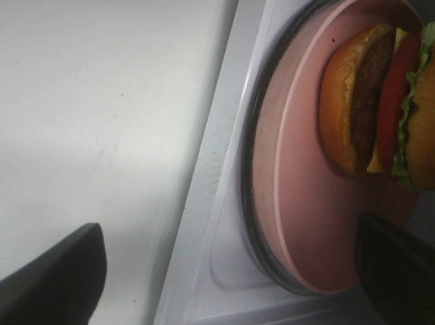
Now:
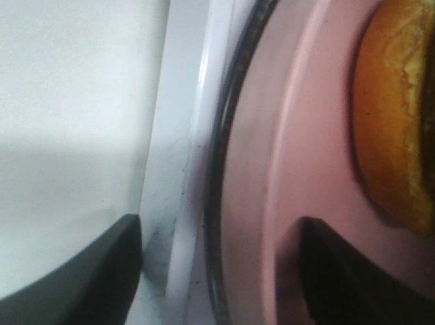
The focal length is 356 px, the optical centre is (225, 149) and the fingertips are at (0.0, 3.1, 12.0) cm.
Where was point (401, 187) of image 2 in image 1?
[339, 141]
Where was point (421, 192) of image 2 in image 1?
[349, 144]
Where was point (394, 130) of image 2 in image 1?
[338, 111]
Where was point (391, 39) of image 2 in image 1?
[340, 66]
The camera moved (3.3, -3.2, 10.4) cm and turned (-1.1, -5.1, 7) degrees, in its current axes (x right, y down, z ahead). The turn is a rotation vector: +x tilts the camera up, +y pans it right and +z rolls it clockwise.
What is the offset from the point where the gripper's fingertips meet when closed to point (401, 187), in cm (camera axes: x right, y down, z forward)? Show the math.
Same point in image 1: (339, 141)
Lens distortion: small
Without the rotation = (339, 141) rotated by (1.1, 5.1, -7) degrees = (373, 117)
Disparity in y = 117 − 187 = -70 px
Pixels from centre = 117 − 149 = -32 px
Depth = (focal length × move down − pixels from centre × move ahead) ÷ disparity = (356 × (-3.2) − (-32) × 10.4) ÷ (-70) = (-1139.2 − (-332.8)) ÷ (-70) = -806.4 ÷ (-70) = 11.5 cm
Right of the camera = (x − centre x) × depth ÷ focal length = (401 − 225) × 11.5 ÷ 356 = 5.7 cm
Down from the camera = (y − centre y) × depth ÷ focal length = (187 − 149) × 11.5 ÷ 356 = 1.2 cm
Offset = (right, down, depth) − fingertips = (5.7, 1.2, 11.5) − (0.0, 3.1, 12.0) = (5.7, -1.9, -0.5) cm
Between the fingers? no
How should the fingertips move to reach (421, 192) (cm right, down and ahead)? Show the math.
Same point in image 1: (349, 144)
Lens distortion: small
Without the rotation = (349, 144) rotated by (1.1, 5.1, -7) degrees = (384, 119)
Disparity in y = 119 − 192 = -73 px
Pixels from centre = 119 − 149 = -30 px
Depth = (focal length × move down − pixels from centre × move ahead) ÷ disparity = (356 × (-3.2) − (-30) × 10.4) ÷ (-73) = (-1139.2 − (-312)) ÷ (-73) = -827.2 ÷ (-73) = 11.3 cm
Right of the camera = (x − centre x) × depth ÷ focal length = (421 − 225) × 11.3 ÷ 356 = 6.2 cm
Down from the camera = (y − centre y) × depth ÷ focal length = (192 − 149) × 11.3 ÷ 356 = 1.4 cm
Offset = (right, down, depth) − fingertips = (6.2, 1.4, 11.3) − (0.0, 3.1, 12.0) = (6.2, -1.7, -0.7) cm
Between the fingers? no
